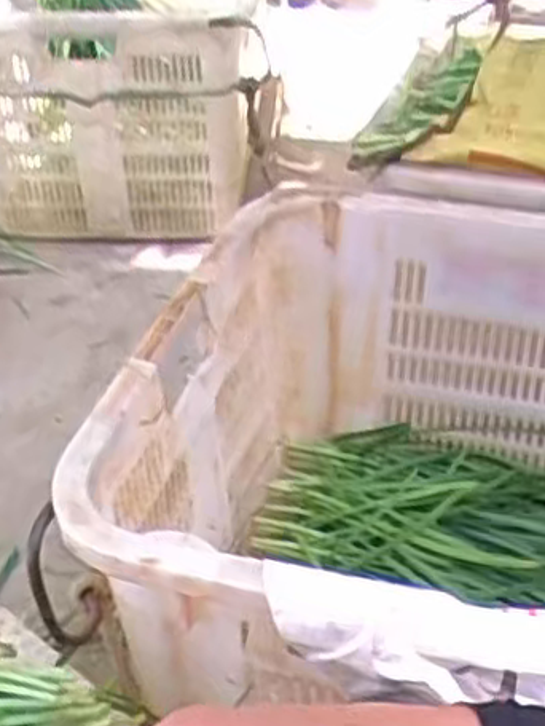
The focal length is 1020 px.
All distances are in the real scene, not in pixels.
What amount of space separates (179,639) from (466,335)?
0.452 meters

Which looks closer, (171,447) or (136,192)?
(171,447)

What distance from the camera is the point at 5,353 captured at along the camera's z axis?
1315mm

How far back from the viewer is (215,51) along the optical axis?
1.269 metres

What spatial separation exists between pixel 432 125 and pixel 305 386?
0.922ft

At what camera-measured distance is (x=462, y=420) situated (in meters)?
1.026

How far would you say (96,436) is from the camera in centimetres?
66.5

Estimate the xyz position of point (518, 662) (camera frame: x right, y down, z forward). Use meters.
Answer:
(0.131, 0.160, 0.528)

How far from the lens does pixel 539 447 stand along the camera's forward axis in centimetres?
101.8

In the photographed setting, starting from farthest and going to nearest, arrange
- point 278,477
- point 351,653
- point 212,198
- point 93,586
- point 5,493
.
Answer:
point 212,198
point 5,493
point 278,477
point 93,586
point 351,653

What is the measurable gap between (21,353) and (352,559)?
0.618 metres

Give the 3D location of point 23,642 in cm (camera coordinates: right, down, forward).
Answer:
(-17.8, 19.8, 71.0)

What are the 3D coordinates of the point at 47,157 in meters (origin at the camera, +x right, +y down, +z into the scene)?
(-0.312, -0.282, 1.442)

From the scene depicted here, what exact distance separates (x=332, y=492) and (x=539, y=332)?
248mm

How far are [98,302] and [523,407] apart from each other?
2.160ft

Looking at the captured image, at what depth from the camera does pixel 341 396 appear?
102.4cm

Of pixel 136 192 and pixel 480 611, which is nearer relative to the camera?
pixel 480 611

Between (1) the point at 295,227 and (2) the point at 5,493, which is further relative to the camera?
(2) the point at 5,493

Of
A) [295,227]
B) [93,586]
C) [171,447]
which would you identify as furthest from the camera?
[295,227]

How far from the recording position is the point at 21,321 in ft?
4.575

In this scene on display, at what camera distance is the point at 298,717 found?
29.6cm

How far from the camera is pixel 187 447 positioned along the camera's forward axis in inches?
31.98

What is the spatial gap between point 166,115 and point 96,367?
34.9 cm
